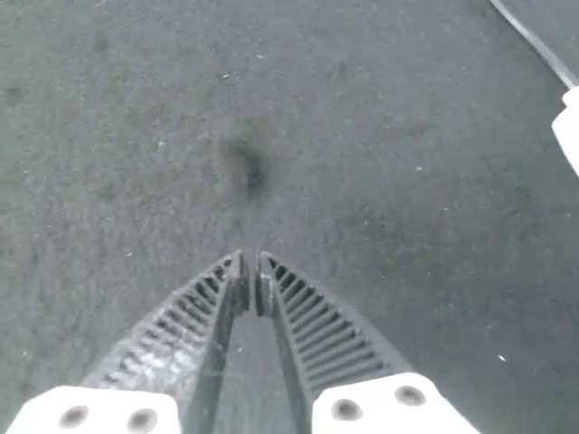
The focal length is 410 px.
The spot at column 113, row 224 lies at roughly 19.8 cm from the camera.
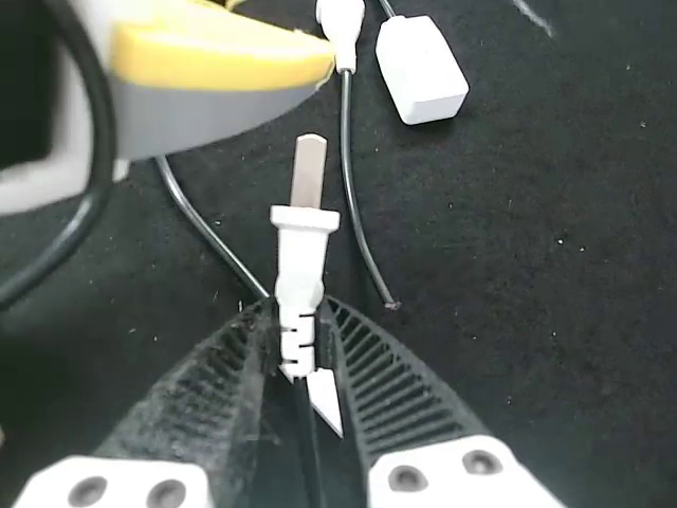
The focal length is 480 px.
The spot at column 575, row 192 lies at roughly 23.6 cm from the camera.
